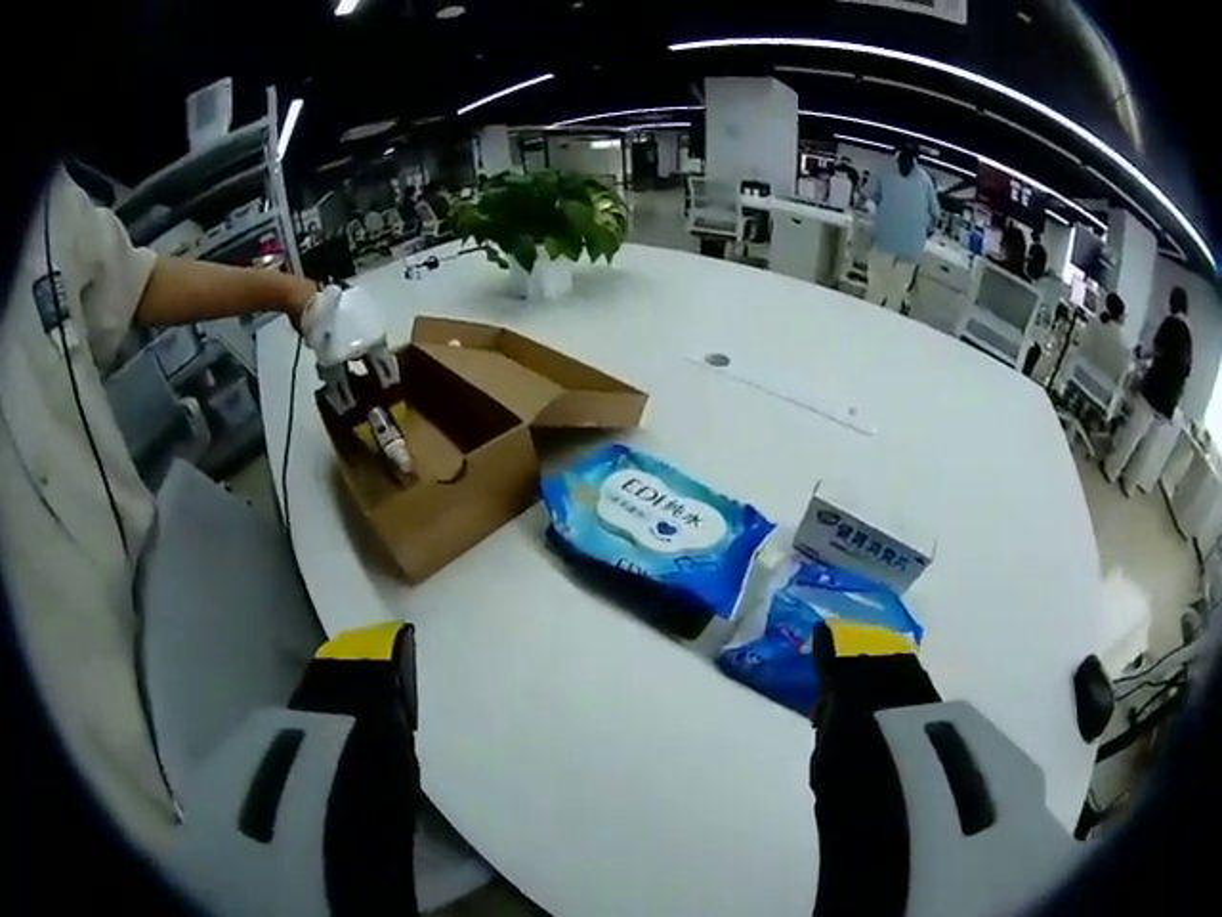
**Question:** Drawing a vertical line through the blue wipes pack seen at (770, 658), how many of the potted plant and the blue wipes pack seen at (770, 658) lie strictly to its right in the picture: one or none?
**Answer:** None.

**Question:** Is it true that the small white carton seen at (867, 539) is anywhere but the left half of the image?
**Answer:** Yes.

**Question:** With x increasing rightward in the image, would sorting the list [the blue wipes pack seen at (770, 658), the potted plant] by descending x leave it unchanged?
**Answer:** Yes.

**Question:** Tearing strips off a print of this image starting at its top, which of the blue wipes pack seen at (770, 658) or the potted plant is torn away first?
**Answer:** The potted plant.

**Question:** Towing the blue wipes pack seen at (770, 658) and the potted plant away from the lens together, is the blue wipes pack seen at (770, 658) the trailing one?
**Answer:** Yes.

